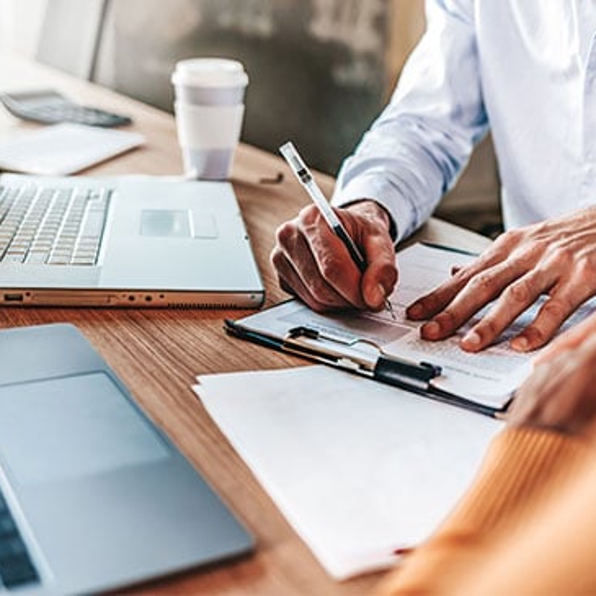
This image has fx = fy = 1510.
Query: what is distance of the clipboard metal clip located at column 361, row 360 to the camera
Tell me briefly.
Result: Approximately 1.023 meters.
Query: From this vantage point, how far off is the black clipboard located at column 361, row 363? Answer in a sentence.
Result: It's about 1.023 meters away.
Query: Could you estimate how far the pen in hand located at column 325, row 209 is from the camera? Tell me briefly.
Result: Close to 1.161 meters.
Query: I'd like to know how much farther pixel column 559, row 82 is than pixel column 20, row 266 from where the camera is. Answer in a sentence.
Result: Pixel column 559, row 82 is farther by 0.277 meters.
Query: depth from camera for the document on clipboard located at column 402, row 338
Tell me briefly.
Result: Maybe 1.074 meters.
